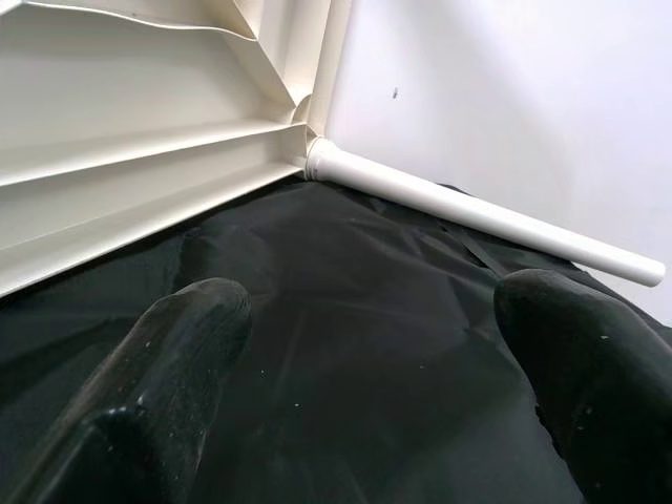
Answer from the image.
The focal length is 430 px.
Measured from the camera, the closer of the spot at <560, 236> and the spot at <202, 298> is the spot at <202, 298>.
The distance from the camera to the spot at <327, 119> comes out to 52.9 cm.
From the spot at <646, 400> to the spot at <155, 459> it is 6.9 cm.
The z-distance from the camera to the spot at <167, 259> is 27.4 cm.
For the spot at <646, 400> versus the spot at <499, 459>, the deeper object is the spot at <499, 459>.
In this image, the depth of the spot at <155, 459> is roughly 6.1 cm.
